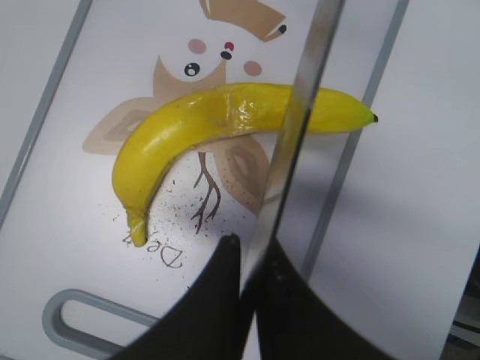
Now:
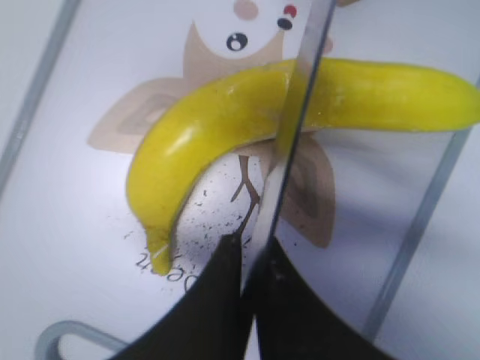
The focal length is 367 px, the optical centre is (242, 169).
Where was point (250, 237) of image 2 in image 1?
[210, 213]
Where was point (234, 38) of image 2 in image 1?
[189, 67]
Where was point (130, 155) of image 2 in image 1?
[114, 156]
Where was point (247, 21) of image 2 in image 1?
[198, 54]
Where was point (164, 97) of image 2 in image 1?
[140, 112]
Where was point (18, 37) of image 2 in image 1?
[24, 70]
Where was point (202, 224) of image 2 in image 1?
[173, 206]
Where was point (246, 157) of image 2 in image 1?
[203, 153]
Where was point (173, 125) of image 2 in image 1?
[148, 131]
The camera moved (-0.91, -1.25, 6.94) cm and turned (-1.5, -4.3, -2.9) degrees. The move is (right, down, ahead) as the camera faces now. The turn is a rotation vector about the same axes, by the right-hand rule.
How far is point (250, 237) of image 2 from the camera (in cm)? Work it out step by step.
Same point in image 1: (210, 213)
Lens distortion: small
Corrected for the turn = (210, 213) rotated by (1.5, 4.3, 2.9) degrees = (236, 202)
Shift in y = 202 - 237 = -35 px
Pixels from centre = 202 - 169 = 33 px
Depth = (focal length * move down - pixels from centre * move ahead) / shift = (367 * (-1.25) - 33 * 6.94) / (-35) = (-458.75 - 229.02) / (-35) = -687.77 / (-35) = 19.7 cm
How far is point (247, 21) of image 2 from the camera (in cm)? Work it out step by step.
Same point in image 1: (198, 54)
Lens distortion: small
Corrected for the turn = (198, 54) rotated by (1.5, 4.3, 2.9) degrees = (232, 43)
Shift in y = 43 - 21 = 22 px
Pixels from centre = 43 - 169 = -126 px
Depth = (focal length * move down - pixels from centre * move ahead) / shift = (367 * (-1.25) - (-126) * 6.94) / 22 = (-458.75 - (-874.44)) / 22 = 415.69 / 22 = 18.9 cm
